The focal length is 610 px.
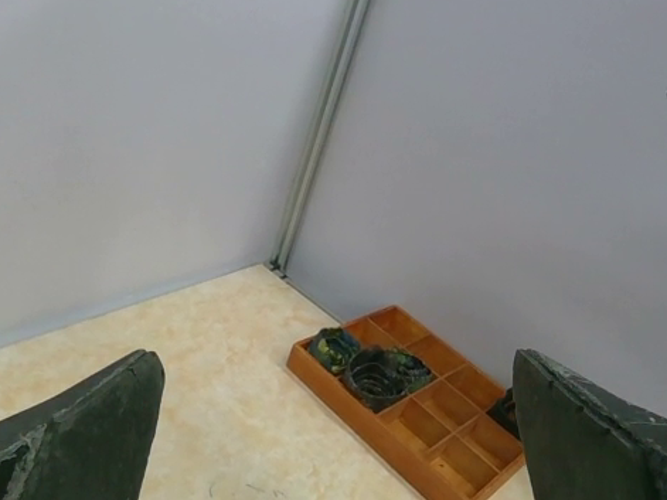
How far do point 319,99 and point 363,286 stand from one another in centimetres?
34.7

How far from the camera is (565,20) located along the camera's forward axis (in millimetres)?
846

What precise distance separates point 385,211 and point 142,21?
50.9 centimetres

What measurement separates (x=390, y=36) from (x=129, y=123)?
1.475 ft

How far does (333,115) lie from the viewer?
1.11 meters

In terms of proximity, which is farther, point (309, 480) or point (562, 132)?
point (562, 132)

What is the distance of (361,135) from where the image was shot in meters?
1.09

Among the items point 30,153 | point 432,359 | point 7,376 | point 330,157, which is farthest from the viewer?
point 330,157

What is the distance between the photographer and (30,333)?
85.0 centimetres

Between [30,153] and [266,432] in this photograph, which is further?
[266,432]

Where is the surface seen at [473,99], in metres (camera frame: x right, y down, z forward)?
(0.214, -0.228, 0.947)

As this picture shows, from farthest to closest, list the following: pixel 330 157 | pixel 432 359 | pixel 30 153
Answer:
1. pixel 330 157
2. pixel 432 359
3. pixel 30 153

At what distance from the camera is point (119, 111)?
79.2 centimetres

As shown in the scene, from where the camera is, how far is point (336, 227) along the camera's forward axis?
1165mm

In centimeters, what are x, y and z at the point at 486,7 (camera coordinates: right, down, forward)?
(22.3, -35.2, 90.8)

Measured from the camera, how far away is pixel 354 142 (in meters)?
1.10

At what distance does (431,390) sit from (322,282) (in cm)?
36.2

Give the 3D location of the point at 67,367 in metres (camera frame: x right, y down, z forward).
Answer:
(-0.361, 0.159, 0.819)

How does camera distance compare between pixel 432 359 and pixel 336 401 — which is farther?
pixel 432 359

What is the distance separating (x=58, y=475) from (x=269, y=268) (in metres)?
1.13

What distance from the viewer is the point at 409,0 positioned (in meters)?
0.98

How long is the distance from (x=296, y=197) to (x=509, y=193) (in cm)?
41.5

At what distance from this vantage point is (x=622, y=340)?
2.883ft
